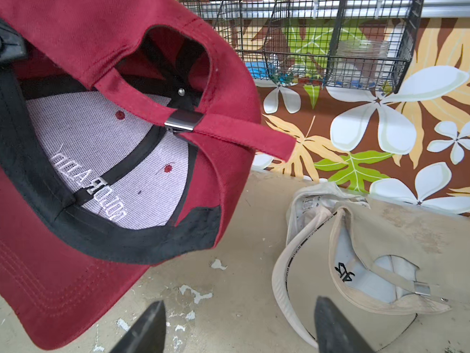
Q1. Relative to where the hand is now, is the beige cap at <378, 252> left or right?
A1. Right.

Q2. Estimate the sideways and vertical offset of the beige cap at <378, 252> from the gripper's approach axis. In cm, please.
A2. Right 24.1cm, then down 20.5cm.

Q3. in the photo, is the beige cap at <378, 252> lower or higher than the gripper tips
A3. Higher.

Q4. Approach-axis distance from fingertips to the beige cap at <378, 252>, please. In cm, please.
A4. ~25.6cm.

